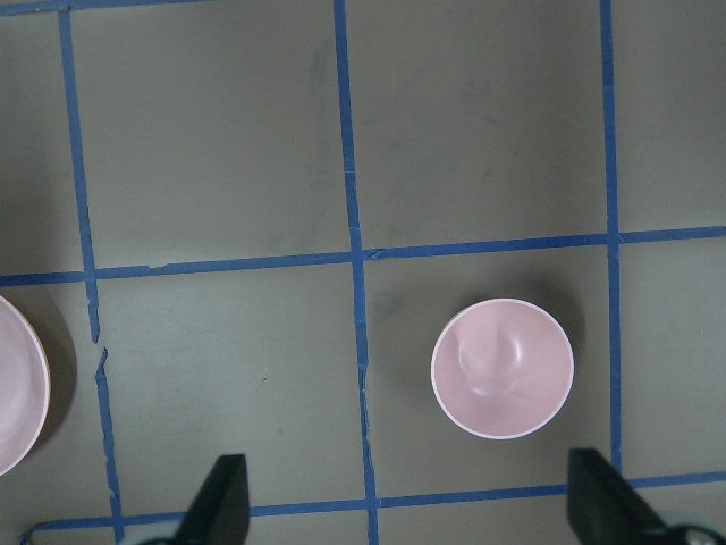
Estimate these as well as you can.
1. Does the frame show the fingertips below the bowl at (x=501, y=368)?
yep
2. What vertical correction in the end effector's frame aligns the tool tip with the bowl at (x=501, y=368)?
down by 6.1 centimetres
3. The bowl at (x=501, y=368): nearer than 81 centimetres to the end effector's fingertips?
yep
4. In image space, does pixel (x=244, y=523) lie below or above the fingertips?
below
